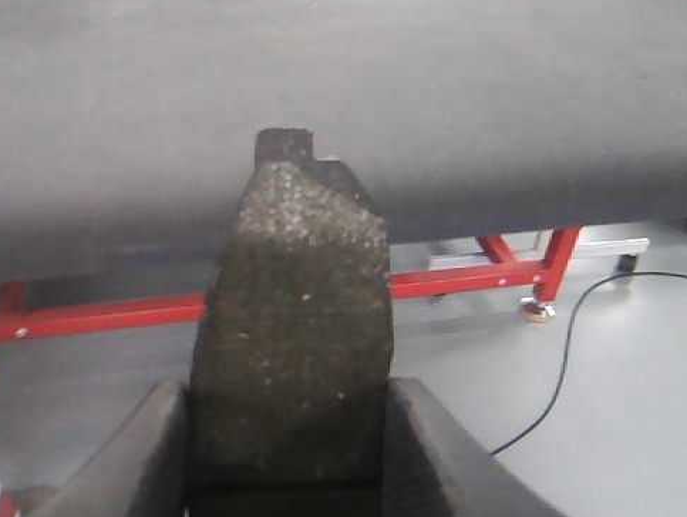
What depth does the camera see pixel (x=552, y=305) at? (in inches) 69.2 in
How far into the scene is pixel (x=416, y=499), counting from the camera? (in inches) 3.7 in
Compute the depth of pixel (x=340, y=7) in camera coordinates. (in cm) 97.6 cm
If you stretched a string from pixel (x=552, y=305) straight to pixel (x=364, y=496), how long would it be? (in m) 1.717 m
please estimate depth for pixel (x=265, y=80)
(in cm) 78.3 cm
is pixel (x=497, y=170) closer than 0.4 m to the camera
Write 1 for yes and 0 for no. 0
